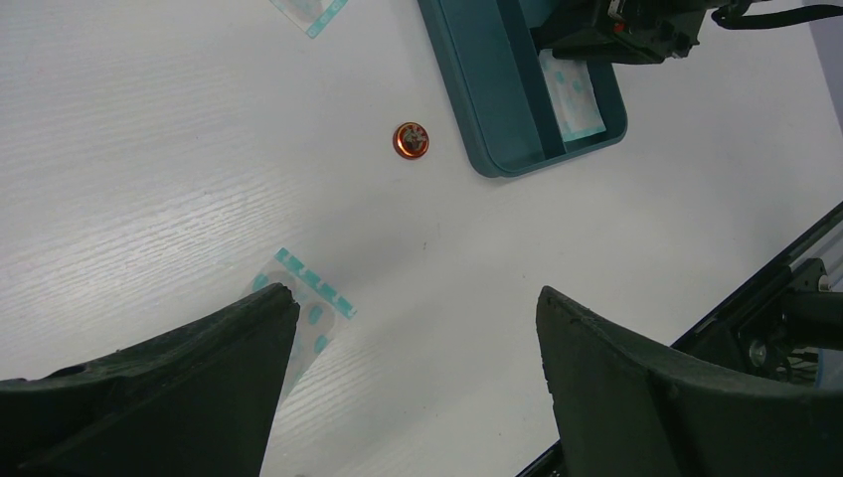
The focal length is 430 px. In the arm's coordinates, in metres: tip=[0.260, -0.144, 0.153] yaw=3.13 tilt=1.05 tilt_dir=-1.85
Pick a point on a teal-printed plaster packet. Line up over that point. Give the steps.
Teal-printed plaster packet: at (326, 312)
Going straight down, the gripper lands at: (329, 289)
Gap right in the picture ≈ -0.002 m
Gap up in the picture ≈ -0.015 m
Picture right, in the arm's axes = (cos(yaw), sin(yaw)) = (cos(3.13), sin(3.13)) = (-1.000, 0.012)
Picture up, in the arm's axes = (-sin(yaw), cos(yaw)) = (-0.012, -1.000)
Move = gap right · picture right + gap up · picture up = -0.002 · (-1.000, 0.012) + (-0.015) · (-0.012, -1.000) = (0.002, 0.015) m
New position = tip + move = (0.260, -0.144) + (0.002, 0.015) = (0.262, -0.129) m
Distance to move = √(0.002² + 0.015²) = 0.015 m
Lined up before moving (within 0.02 m)? 0.015 < 0.02, so yes
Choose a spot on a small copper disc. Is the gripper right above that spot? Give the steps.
Small copper disc: at (411, 141)
Going straight down, the gripper lands at: (329, 289)
Gap right in the picture ≈ 0.053 m
Gap up in the picture ≈ 0.105 m
Picture right, in the arm's axes = (cos(yaw), sin(yaw)) = (cos(3.13), sin(3.13)) = (-1.000, 0.012)
Picture up, in the arm's axes = (-sin(yaw), cos(yaw)) = (-0.012, -1.000)
Move = gap right · picture right + gap up · picture up = 0.053 · (-1.000, 0.012) + 0.105 · (-0.012, -1.000) = (-0.054, -0.104) m
New position = tip + move = (0.260, -0.144) + (-0.054, -0.104) = (0.206, -0.248) m
Distance to move = √((-0.054)² + (-0.104)²) = 0.117 m
Lined up (within 0.02 m)? 0.117 ≥ 0.02, so no
